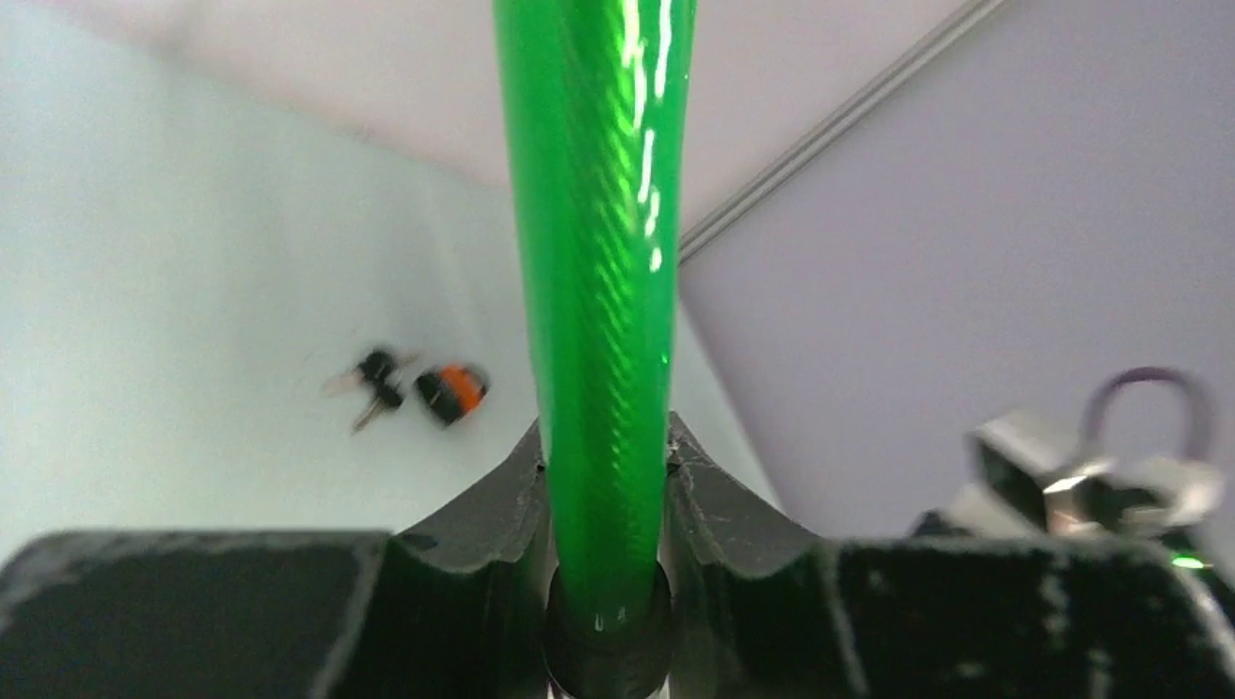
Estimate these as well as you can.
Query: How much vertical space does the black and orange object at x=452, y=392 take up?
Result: 0.023 m
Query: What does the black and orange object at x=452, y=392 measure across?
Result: 0.045 m
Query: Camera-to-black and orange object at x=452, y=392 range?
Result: 0.498 m
